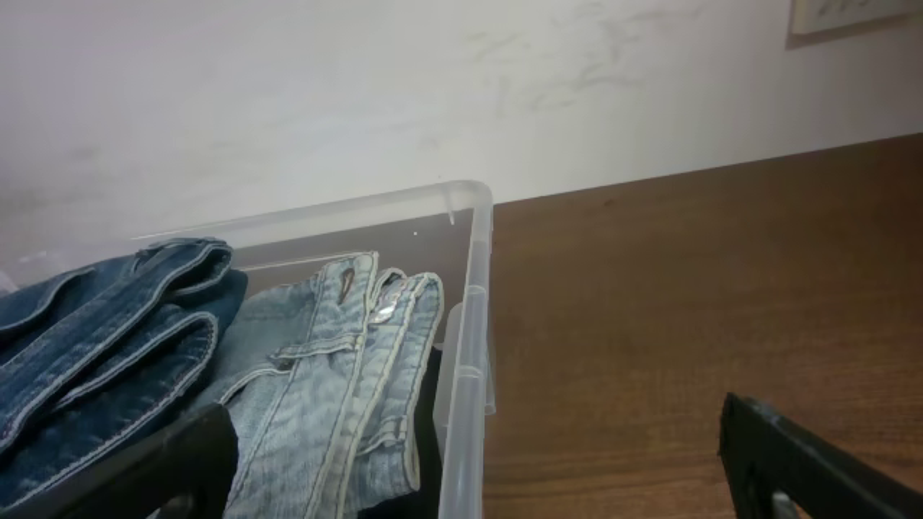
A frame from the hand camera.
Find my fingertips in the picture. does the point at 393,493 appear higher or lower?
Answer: lower
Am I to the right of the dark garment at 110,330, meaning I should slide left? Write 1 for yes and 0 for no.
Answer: 1
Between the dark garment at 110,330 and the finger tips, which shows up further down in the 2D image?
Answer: the finger tips
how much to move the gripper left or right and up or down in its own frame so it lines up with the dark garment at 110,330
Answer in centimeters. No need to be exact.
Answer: 17 cm to the left, 5 cm down
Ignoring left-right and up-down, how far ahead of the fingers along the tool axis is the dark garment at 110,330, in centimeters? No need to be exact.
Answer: 11 cm
